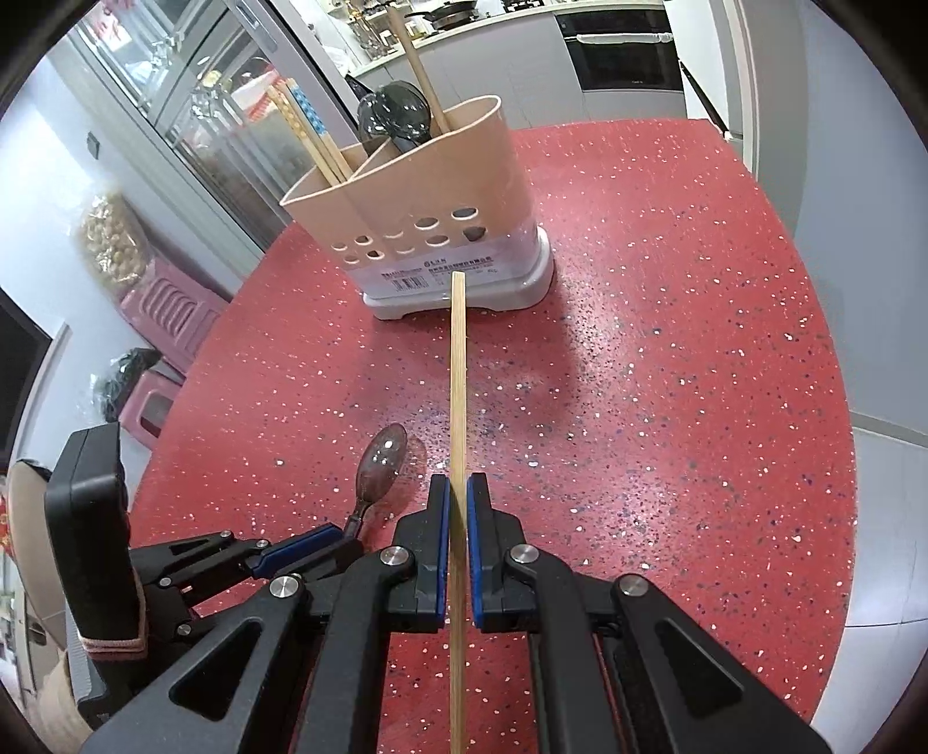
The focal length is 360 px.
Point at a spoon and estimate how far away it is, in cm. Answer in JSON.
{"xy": [381, 461], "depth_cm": 21.0}
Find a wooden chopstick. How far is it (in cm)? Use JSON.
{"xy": [459, 299], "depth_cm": 14.6}
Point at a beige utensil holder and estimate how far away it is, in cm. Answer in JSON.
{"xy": [433, 210], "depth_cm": 18.5}
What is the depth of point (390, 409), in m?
0.25
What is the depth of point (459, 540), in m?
0.11
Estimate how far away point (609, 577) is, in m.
0.14
